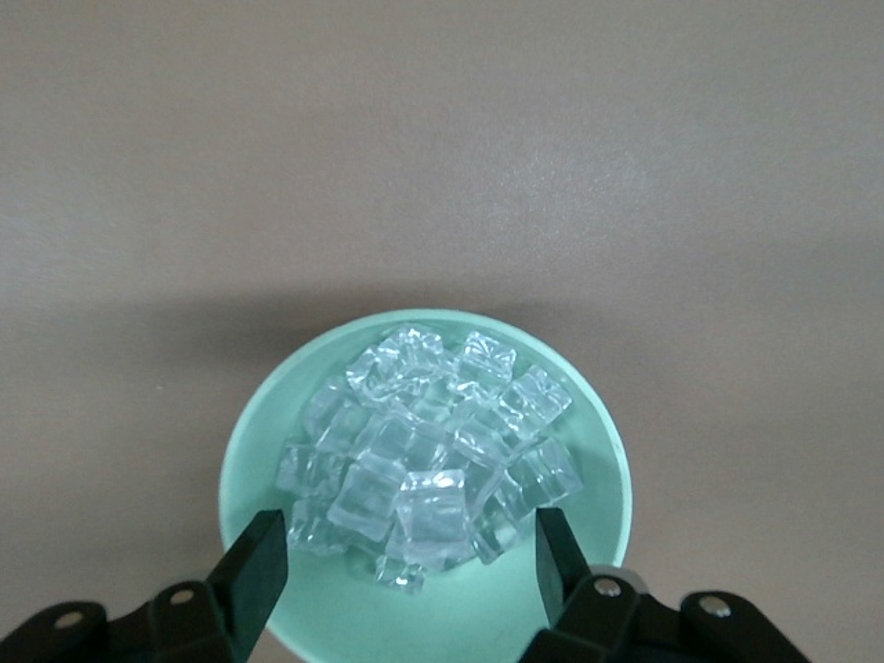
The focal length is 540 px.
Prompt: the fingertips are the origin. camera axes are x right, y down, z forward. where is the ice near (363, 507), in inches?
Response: [-0.8, 0.3, 1.6]

